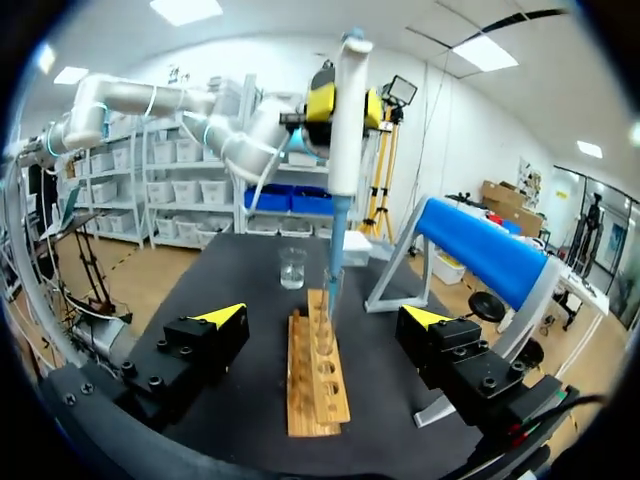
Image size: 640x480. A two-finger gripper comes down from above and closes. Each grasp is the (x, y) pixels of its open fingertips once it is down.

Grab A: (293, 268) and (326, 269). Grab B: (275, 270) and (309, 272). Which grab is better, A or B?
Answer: B

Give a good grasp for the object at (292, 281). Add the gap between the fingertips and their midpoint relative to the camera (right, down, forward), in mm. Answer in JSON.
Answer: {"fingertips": [[276, 271], [308, 271]], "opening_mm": 75, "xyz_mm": [-75, 87, 486]}

